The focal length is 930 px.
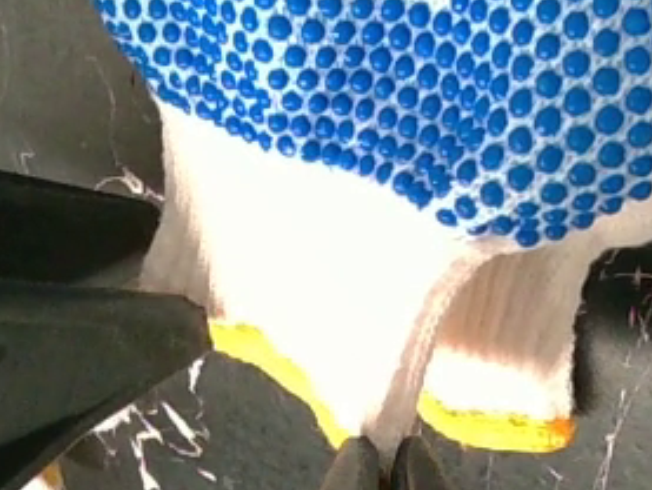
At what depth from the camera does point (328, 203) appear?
14.0cm

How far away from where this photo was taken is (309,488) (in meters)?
0.23

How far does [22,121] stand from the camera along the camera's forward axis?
0.749ft

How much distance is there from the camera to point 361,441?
134mm

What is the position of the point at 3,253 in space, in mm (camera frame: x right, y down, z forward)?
(-59, 2, 177)

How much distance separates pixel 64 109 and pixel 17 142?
2.5 centimetres

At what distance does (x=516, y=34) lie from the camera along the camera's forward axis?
0.11 m

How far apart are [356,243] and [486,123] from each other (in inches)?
1.18

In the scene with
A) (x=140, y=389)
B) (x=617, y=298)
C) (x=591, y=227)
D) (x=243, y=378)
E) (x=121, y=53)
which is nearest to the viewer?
(x=591, y=227)

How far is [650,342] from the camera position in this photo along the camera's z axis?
0.15 m

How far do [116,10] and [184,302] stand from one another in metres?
0.05

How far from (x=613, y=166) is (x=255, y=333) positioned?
7.5 cm

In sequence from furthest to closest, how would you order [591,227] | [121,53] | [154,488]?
1. [154,488]
2. [121,53]
3. [591,227]

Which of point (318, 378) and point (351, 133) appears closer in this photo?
point (351, 133)

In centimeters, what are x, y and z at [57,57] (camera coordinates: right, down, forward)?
(-5.7, -4.0, 20.9)

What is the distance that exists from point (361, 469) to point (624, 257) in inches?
2.19

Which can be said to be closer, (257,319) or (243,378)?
(257,319)

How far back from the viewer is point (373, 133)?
12.9 cm

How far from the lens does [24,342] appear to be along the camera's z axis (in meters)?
0.15

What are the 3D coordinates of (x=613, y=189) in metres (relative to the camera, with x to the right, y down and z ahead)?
(0.036, -0.007, 0.114)

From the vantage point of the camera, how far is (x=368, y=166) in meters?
0.13

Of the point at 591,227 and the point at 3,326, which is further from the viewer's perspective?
the point at 3,326

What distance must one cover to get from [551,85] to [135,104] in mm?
110
